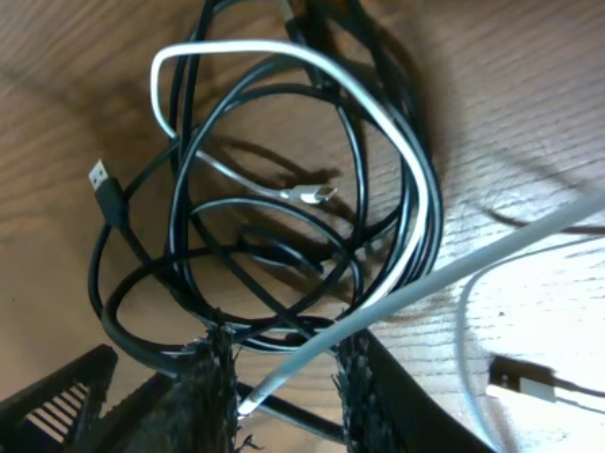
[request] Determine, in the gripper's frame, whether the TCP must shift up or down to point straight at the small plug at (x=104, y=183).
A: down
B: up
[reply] A: down
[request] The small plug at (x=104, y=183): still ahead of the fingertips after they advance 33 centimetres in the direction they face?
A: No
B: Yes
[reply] A: No
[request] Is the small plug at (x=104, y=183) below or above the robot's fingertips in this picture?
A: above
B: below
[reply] A: above
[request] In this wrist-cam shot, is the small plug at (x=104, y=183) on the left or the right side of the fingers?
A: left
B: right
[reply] A: left
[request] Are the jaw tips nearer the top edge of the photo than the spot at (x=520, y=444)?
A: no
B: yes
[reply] B: yes
